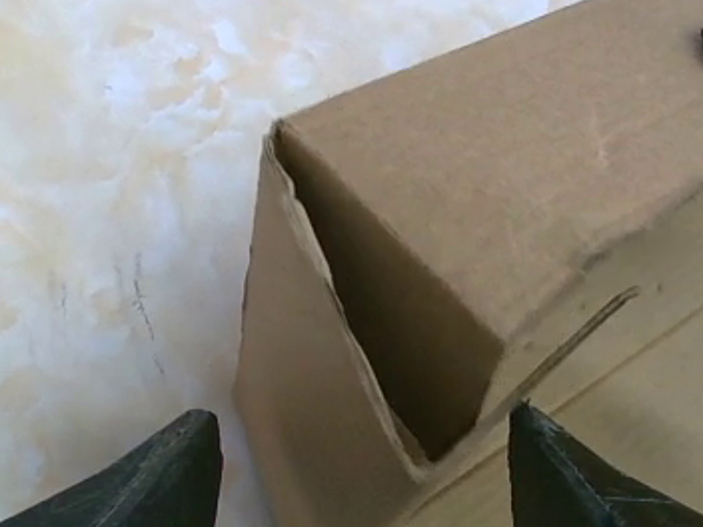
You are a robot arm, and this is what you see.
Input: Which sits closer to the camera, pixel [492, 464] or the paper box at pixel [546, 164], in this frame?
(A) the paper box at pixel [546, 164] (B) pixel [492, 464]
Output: (A)
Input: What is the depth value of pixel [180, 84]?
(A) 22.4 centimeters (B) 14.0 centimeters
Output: (A)
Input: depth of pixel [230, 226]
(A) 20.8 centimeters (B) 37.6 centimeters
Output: (A)
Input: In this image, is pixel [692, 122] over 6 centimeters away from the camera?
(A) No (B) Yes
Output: (B)
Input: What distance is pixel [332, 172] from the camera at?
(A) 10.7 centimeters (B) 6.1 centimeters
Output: (A)
